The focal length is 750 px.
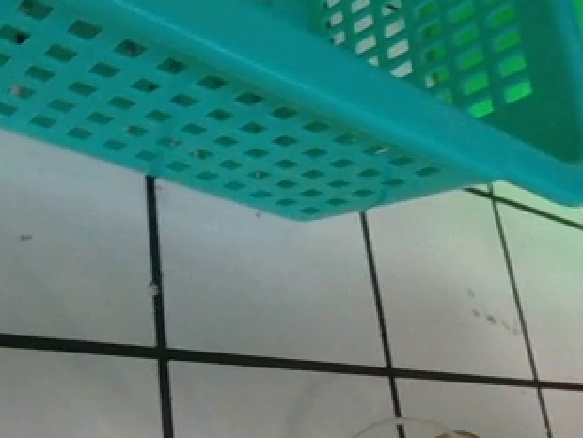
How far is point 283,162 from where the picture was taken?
22.3cm

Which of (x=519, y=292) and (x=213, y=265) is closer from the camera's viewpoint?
(x=213, y=265)

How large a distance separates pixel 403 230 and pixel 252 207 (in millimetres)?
82

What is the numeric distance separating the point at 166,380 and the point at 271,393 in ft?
0.129

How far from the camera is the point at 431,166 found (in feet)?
0.722

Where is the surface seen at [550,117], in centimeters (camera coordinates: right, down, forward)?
(8.1, -3.1, 23.7)

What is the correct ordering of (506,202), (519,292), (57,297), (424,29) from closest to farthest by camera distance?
(57,297) < (424,29) < (519,292) < (506,202)

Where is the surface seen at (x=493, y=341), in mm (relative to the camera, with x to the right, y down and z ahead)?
(93, 56, 335)

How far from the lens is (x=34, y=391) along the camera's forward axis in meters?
0.195

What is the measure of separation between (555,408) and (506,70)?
174mm

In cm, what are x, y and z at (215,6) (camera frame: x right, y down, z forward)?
(-1.4, -3.8, 14.0)

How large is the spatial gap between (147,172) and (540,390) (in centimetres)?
21.5

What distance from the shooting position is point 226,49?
0.455 feet

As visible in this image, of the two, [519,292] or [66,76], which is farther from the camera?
[519,292]

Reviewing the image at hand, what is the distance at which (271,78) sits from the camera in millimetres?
146

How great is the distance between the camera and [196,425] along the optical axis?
221 millimetres

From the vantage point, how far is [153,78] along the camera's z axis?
18.0 cm

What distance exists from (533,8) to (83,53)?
6.20 inches

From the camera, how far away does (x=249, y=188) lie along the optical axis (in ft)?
0.813

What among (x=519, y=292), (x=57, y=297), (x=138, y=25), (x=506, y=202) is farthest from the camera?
(x=506, y=202)

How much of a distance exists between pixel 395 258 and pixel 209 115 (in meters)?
0.142

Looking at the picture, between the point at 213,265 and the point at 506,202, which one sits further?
the point at 506,202

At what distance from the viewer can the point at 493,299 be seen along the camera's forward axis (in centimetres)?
34.8
